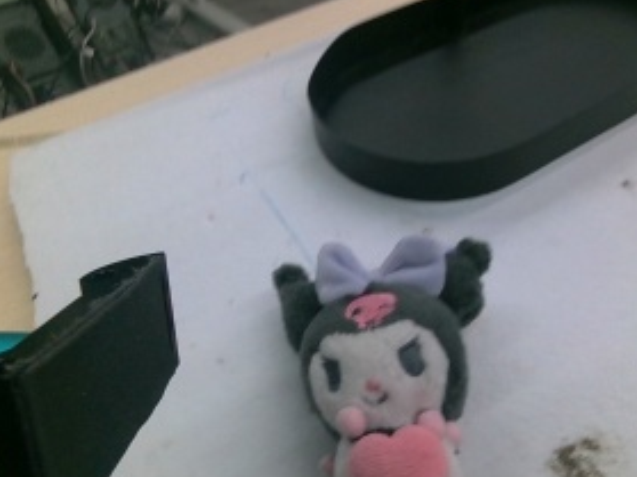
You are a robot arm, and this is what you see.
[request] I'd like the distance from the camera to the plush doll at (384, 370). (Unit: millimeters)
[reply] Approximately 159 millimeters.
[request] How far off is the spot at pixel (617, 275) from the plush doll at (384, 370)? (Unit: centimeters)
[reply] Best guess: 14.1 centimeters.
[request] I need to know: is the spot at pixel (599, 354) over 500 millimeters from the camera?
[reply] no
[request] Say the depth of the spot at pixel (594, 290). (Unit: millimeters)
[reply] Looks like 222 millimeters.
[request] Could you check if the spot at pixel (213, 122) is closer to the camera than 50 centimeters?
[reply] yes
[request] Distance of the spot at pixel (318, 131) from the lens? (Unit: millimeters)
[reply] Approximately 287 millimeters.
